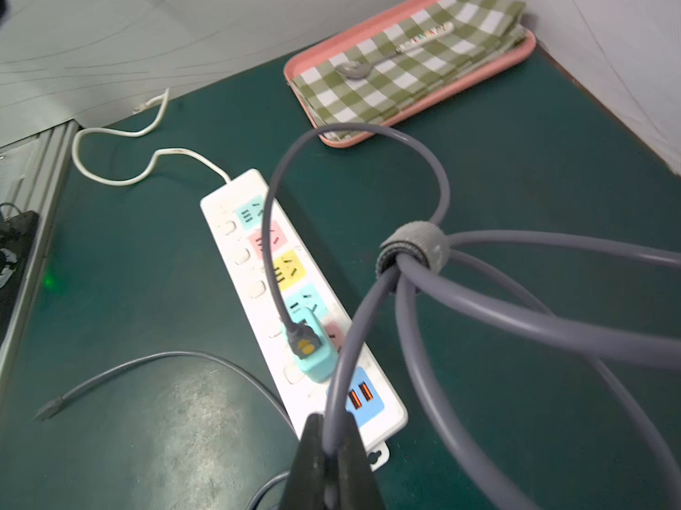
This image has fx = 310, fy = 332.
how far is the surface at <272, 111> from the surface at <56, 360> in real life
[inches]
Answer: 16.3 in
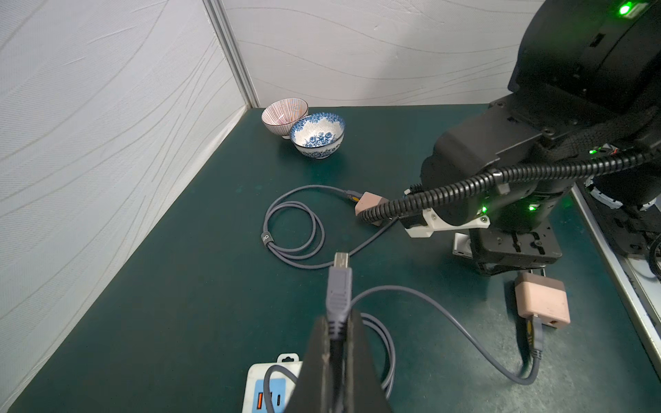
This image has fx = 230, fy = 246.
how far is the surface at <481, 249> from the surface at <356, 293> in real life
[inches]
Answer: 6.4 in
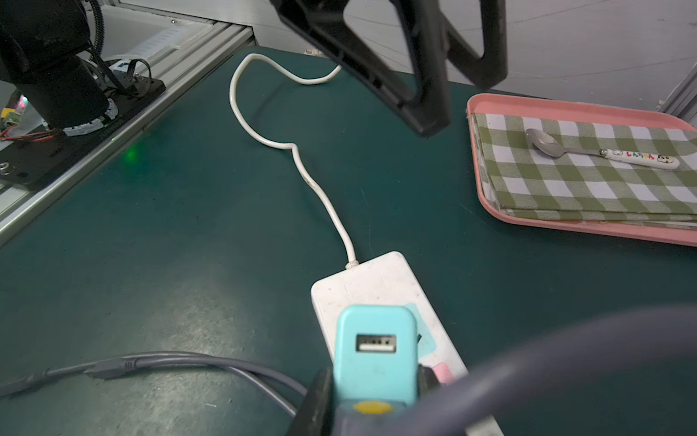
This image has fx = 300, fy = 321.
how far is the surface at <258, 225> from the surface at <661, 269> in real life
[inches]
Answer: 16.1 in
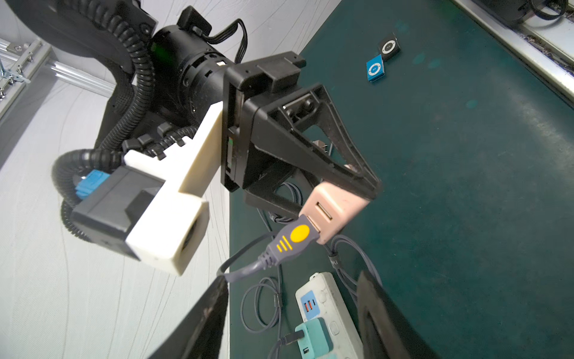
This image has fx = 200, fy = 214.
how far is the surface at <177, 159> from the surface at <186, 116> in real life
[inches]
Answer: 2.6 in
